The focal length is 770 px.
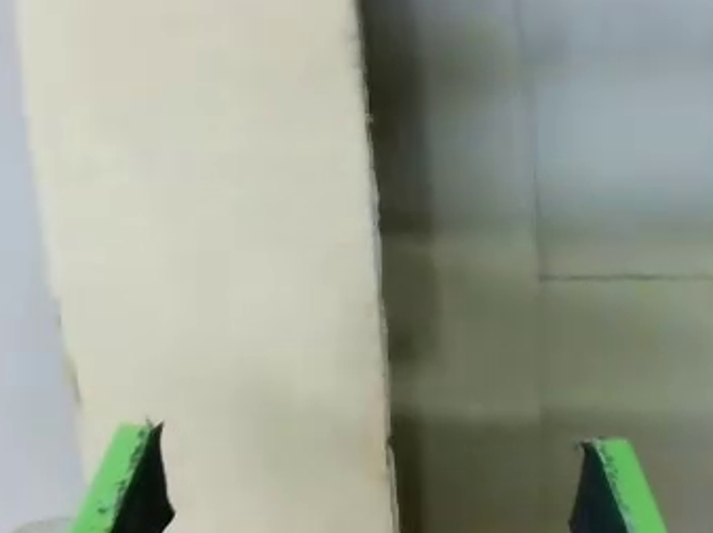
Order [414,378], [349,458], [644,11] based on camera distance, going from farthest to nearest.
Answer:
[414,378] → [644,11] → [349,458]

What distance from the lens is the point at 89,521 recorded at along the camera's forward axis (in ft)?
0.377

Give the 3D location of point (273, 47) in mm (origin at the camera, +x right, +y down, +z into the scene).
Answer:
(-17, -46, 156)

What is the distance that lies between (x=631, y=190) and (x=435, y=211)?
0.070 metres

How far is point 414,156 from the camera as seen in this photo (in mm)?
270

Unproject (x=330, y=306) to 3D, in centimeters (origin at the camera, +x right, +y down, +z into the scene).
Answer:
(-0.6, 0.8, 16.1)

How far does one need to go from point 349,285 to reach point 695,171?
0.458 feet

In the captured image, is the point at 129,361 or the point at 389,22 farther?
the point at 389,22

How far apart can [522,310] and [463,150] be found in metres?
0.060

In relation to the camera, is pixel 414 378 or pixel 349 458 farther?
pixel 414 378

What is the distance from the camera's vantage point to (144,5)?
0.175 meters

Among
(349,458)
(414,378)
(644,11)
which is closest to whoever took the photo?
(349,458)

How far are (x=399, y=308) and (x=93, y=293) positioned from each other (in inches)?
4.67

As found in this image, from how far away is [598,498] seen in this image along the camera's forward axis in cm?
13.4

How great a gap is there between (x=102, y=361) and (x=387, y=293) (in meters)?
0.113

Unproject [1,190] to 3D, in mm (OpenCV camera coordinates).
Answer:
(-183, -39, 365)

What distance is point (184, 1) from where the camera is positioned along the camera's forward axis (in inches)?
6.61

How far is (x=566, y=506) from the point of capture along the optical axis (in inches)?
10.93

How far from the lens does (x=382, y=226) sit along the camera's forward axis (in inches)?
11.04

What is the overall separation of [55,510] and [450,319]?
276 mm

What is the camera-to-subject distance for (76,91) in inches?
7.71

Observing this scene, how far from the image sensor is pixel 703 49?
0.223 metres

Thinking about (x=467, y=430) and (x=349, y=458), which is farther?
(x=467, y=430)
